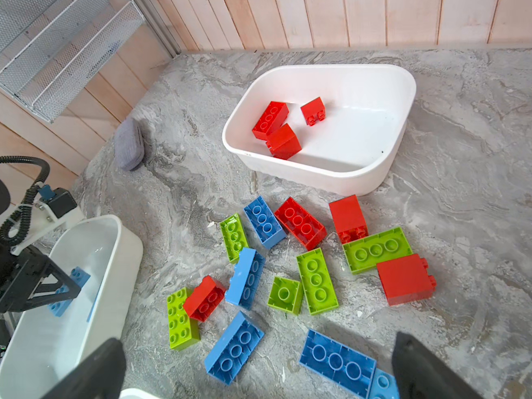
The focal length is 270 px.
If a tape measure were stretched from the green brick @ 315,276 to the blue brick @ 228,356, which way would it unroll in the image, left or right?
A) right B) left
B

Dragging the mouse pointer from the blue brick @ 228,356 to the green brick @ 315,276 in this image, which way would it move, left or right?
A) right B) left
A

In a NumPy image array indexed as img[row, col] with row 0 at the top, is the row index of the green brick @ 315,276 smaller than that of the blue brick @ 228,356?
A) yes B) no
A

